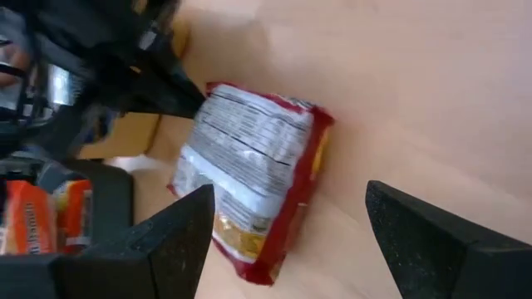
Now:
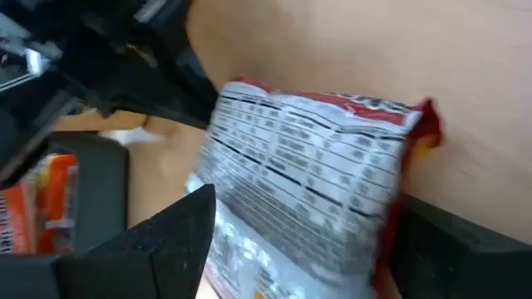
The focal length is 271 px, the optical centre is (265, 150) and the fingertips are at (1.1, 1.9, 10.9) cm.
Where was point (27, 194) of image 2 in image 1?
[51, 214]
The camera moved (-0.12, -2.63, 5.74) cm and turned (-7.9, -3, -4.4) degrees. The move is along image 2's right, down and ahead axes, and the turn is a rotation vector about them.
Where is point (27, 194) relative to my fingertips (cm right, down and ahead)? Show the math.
In image 1: (51, 214)
Lens distortion: small
Without the rotation = (51, 214) rotated by (7.9, 3, 4.4) degrees = (74, 159)
Parallax in x = 74 − 27 = 47 px
Pixels from centre = 74 − 265 = -191 px
Depth = (focal length × move right − pixels from centre × move ahead) ÷ parallax = (271 × (-0.12) − (-191) × 5.74) ÷ 47 = (-32.52 − (-1096.34)) ÷ 47 = 1063.82 ÷ 47 = 22.6 cm
Right of the camera ≈ -20.1 cm
Down from the camera ≈ 3.8 cm
Offset = (right, down, depth) − fingertips = (-20.1, 3.8, 22.6) − (1.1, 1.9, 10.9) = (-21.2, 1.9, 11.7) cm
Between the fingers? no
